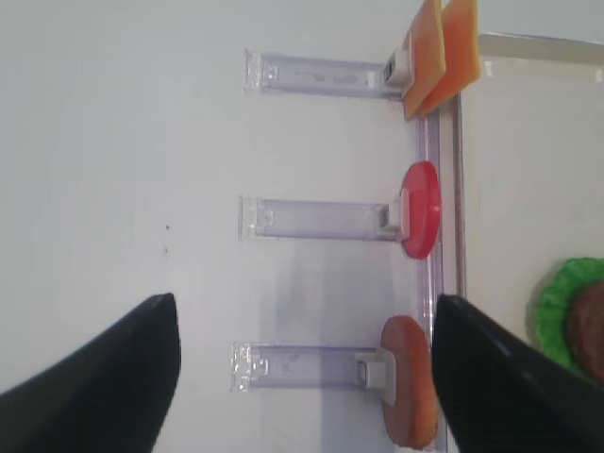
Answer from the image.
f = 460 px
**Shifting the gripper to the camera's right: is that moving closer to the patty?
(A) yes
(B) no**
A

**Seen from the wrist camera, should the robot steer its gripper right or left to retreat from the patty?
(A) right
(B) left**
B

